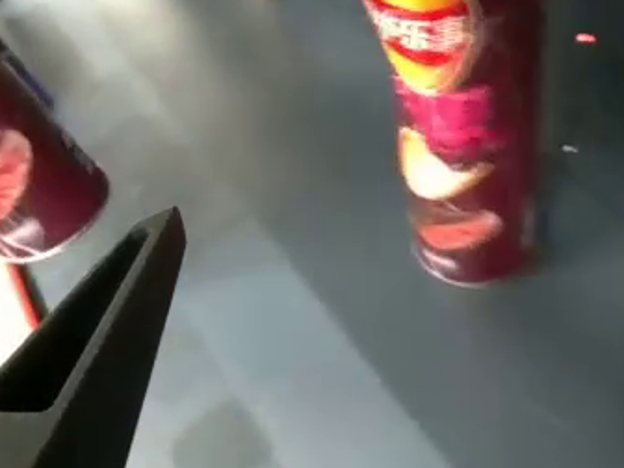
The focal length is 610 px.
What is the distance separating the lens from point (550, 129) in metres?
0.33

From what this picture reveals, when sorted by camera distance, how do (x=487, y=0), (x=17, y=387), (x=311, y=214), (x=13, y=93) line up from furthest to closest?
1. (x=311, y=214)
2. (x=13, y=93)
3. (x=487, y=0)
4. (x=17, y=387)

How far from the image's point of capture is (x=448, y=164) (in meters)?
0.25

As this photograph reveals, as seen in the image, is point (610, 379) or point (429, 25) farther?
point (610, 379)

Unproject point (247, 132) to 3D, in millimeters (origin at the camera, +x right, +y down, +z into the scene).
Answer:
(-43, -69, 425)

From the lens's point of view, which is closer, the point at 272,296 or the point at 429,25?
the point at 429,25

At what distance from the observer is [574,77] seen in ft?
0.96

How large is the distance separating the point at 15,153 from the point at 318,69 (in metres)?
0.24

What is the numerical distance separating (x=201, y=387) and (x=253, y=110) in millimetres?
202

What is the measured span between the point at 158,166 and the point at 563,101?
0.870ft

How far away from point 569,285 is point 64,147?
25.6cm

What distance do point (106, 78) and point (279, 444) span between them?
0.34 meters

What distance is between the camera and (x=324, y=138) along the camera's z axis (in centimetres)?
40.6

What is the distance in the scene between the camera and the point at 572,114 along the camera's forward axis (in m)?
0.31

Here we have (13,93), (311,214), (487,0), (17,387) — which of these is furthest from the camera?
(311,214)

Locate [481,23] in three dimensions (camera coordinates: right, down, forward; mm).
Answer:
(56, -70, 197)

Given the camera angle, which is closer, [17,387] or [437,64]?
[17,387]

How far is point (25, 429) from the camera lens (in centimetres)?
7.6

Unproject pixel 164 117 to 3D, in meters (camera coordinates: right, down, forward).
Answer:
(-0.105, -0.084, 0.455)

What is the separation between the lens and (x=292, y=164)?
399mm

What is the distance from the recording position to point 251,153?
414mm

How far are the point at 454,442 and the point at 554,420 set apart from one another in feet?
0.16

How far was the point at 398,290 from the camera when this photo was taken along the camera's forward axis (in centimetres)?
32.9
